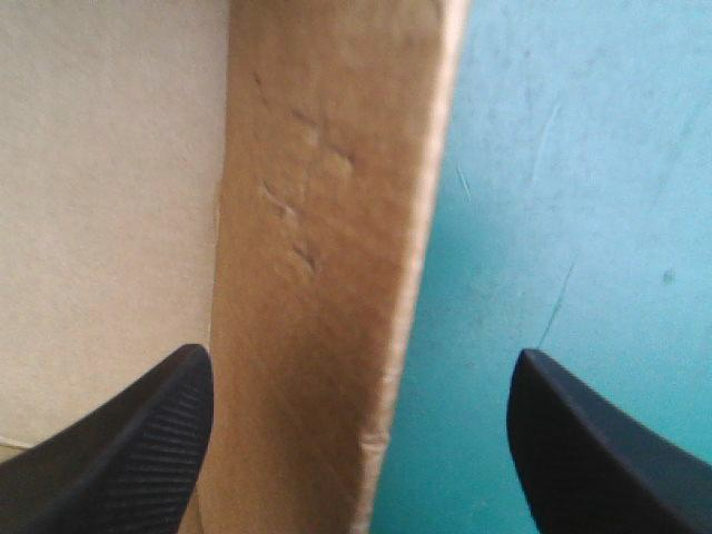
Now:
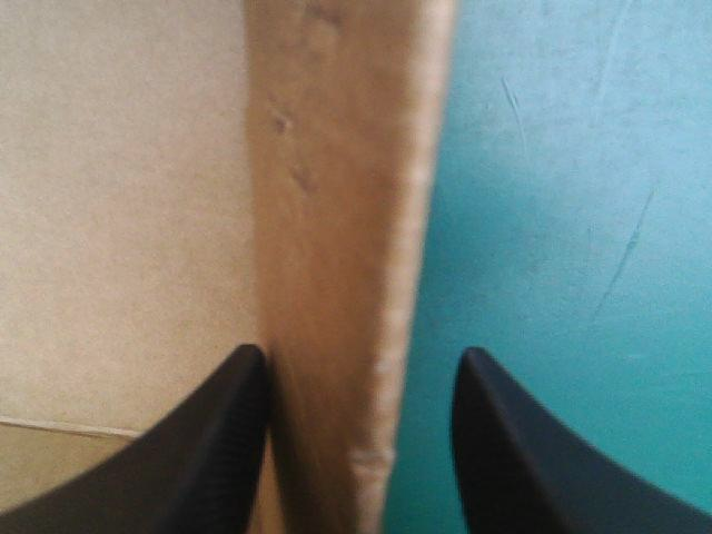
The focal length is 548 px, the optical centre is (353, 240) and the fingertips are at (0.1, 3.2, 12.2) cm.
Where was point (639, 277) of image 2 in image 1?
[563, 334]
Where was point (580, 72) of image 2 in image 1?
[517, 166]
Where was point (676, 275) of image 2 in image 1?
[593, 334]
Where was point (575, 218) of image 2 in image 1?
[513, 283]
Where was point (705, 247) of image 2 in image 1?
[615, 312]
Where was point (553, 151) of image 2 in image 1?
[496, 227]
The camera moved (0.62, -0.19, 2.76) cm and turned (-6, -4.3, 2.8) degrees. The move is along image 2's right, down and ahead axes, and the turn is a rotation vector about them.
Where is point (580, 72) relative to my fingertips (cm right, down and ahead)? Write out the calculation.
Same point in image 1: (517, 166)
Lens distortion: small
Corrected for the turn = (517, 166) rotated by (6, 4.3, -2.8) degrees = (561, 94)
Disparity in y = 94 - 72 = 22 px
Pixels from centre = 94 - 240 = -146 px
Depth = (focal length * move down - pixels from centre * move ahead) / disparity = (548 * (-0.19) - (-146) * 2.76) / 22 = (-104.12 - (-402.96)) / 22 = 298.84 / 22 = 13.6 cm
Right of the camera ≈ 5.5 cm
Down from the camera ≈ -4.1 cm
Offset = (right, down, depth) - fingertips = (5.5, -4.1, 13.6) - (0.1, 3.2, 12.2) = (5.4, -7.3, 1.4) cm
Between the fingers? no
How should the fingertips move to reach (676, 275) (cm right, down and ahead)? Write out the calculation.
Same point in image 1: (593, 334)
Lens distortion: small
Corrected for the turn = (593, 334) rotated by (6, 4.3, -2.8) degrees = (644, 265)
Disparity in x = 644 - 676 = -32 px
Pixels from centre = 644 - 353 = 291 px
Depth = (focal length * move right - pixels from centre * move ahead) / disparity = (548 * 0.62 - 291 * 2.76) / (-32) = (339.76 - 803.16) / (-32) = -463.4 / (-32) = 14.5 cm
Right of the camera = (x - centre x) * depth / focal length = (676 - 353) * 14.5 / 548 = 8.5 cm
Down from the camera = (y - centre y) * depth / focal length = (275 - 240) * 14.5 / 548 = 0.9 cm
Offset = (right, down, depth) - fingertips = (8.5, 0.9, 14.5) - (0.1, 3.2, 12.2) = (8.4, -2.3, 2.3) cm
Between the fingers? no
